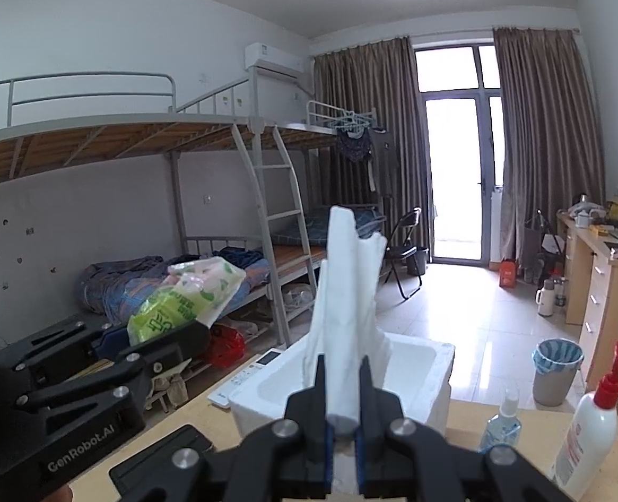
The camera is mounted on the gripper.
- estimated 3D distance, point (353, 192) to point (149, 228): 242 cm
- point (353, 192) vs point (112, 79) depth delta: 195 cm
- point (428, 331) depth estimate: 212 cm
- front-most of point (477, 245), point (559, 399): point (559, 399)
